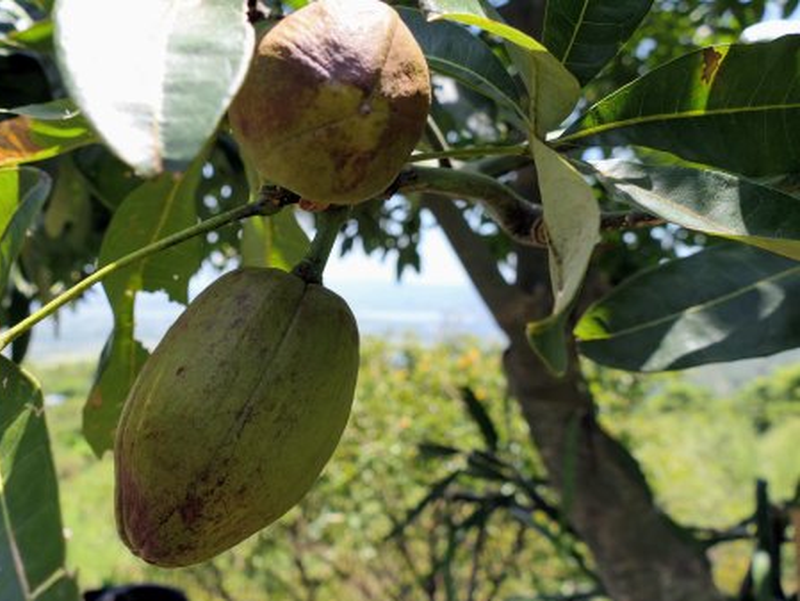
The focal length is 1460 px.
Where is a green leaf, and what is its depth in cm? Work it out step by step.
Position in the image: (562, 246)
Opposite edges: (558, 373), (565, 159)
Apparent size = sqrt((565 - 558)^2 + (373 - 159)^2) = 214 px
True size ≈ 9.0 cm
Distance = focal length * true size / apparent size = 1460 * 9.0 / 214 = 61.4 cm
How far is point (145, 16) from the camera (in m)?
0.548
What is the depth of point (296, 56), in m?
0.598
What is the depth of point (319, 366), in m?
0.670
